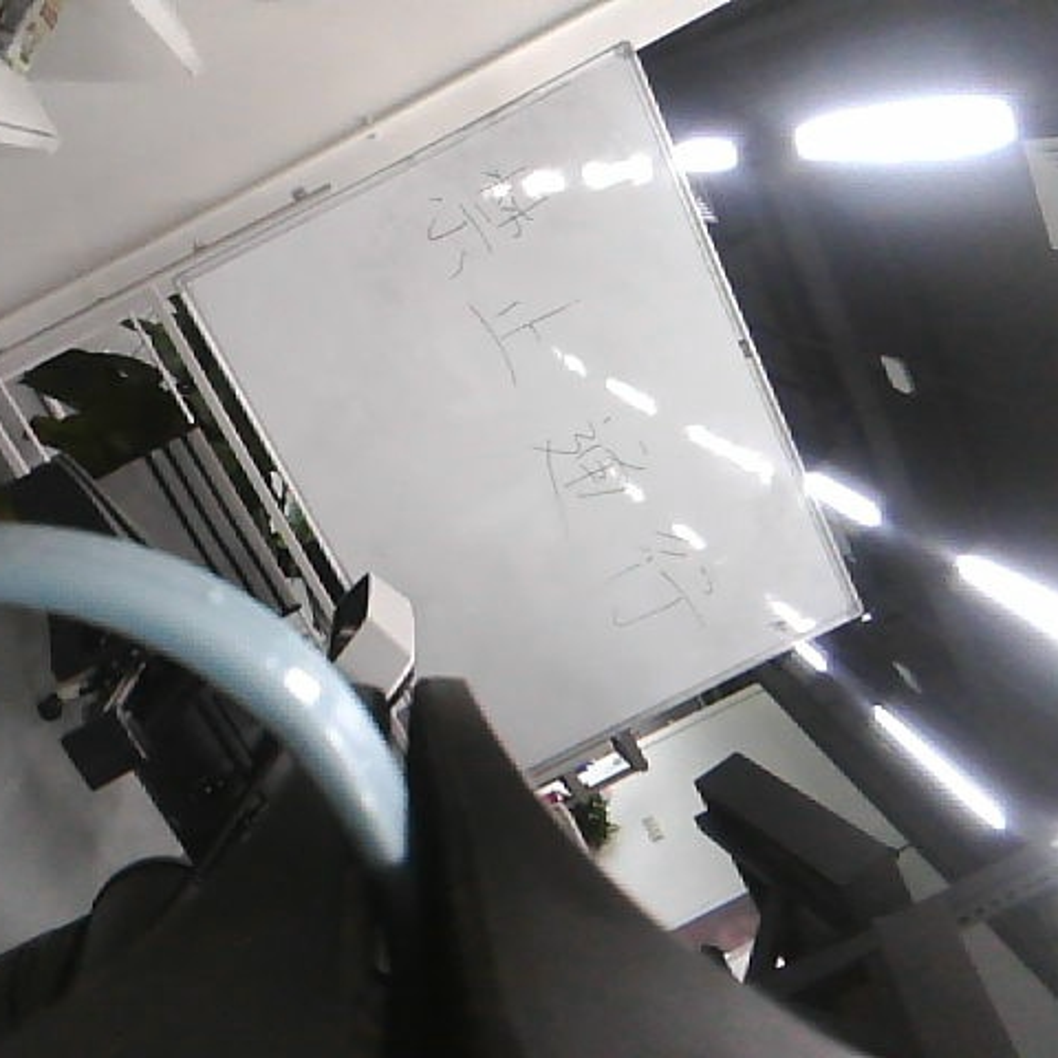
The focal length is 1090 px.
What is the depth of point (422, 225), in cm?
190.5
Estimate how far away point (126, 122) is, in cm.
212.6
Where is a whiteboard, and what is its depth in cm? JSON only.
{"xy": [494, 369], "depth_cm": 197.5}
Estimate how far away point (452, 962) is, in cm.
7.3
